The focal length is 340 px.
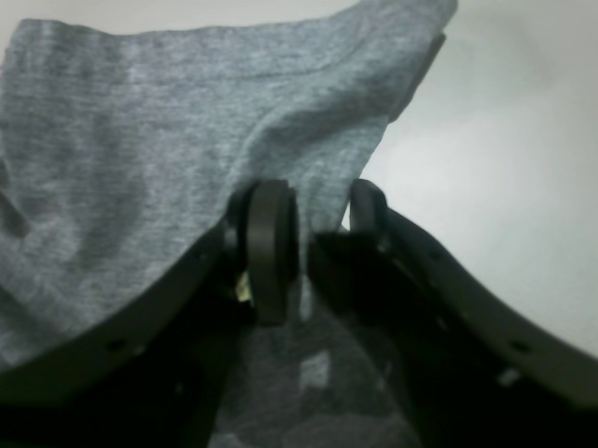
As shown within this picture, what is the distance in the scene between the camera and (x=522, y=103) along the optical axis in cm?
9.7

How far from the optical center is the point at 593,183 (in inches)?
3.68

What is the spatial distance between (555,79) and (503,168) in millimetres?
30

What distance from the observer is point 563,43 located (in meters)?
0.092

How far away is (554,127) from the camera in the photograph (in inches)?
3.73

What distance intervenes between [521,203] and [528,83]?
0.036 m

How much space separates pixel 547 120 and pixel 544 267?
0.046 metres

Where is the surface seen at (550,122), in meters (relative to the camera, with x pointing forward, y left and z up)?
(0.095, -0.076, 0.031)

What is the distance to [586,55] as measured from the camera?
3.58 inches

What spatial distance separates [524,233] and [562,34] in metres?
0.060

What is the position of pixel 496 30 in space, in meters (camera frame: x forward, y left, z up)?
(0.097, -0.060, 0.059)

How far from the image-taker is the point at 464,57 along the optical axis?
0.100 meters

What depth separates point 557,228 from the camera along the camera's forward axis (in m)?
0.097

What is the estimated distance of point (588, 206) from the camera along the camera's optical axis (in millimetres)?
94

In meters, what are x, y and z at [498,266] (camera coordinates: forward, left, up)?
(0.103, -0.064, -0.014)

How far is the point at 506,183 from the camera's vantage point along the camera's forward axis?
0.328 feet

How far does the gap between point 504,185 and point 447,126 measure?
0.084 ft
